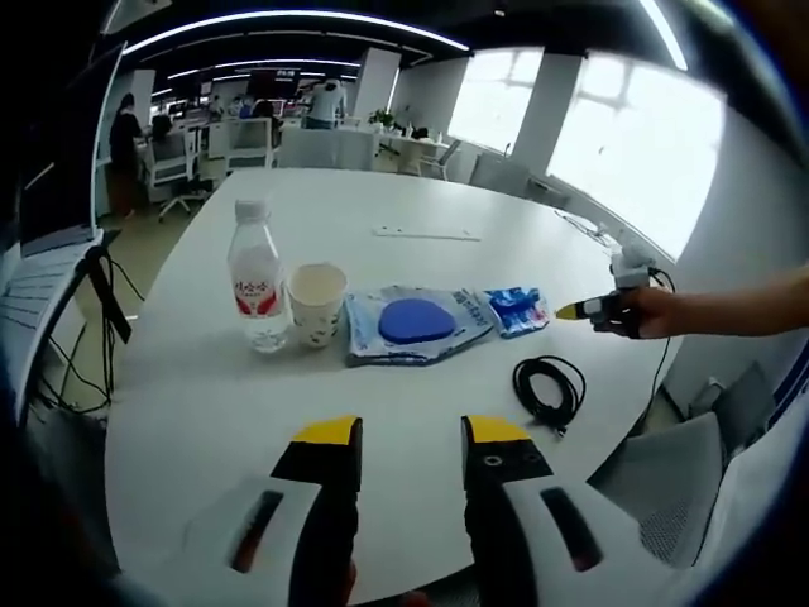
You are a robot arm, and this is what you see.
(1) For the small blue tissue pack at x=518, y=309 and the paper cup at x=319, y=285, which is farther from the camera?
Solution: small blue tissue pack
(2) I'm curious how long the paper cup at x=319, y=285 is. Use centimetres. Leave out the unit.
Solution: 9.4
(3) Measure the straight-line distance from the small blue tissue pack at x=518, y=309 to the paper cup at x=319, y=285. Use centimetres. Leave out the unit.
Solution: 32.6
